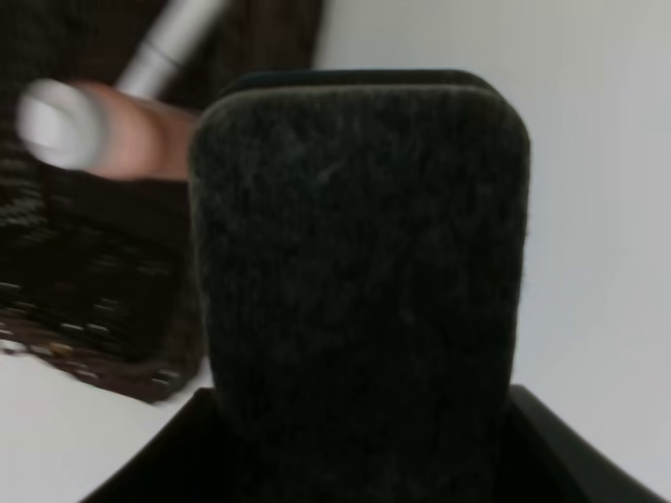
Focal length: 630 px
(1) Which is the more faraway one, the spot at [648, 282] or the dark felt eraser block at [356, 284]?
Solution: I think the spot at [648, 282].
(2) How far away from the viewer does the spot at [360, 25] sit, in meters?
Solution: Close to 0.281 m.
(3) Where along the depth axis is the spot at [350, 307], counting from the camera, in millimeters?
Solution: It's about 98 mm away.
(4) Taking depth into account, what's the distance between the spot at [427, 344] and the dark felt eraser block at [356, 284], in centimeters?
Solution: Estimated: 1.6 cm.
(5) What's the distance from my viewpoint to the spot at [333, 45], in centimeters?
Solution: 28.6 cm.
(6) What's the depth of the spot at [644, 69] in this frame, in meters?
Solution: Estimated at 0.248 m.
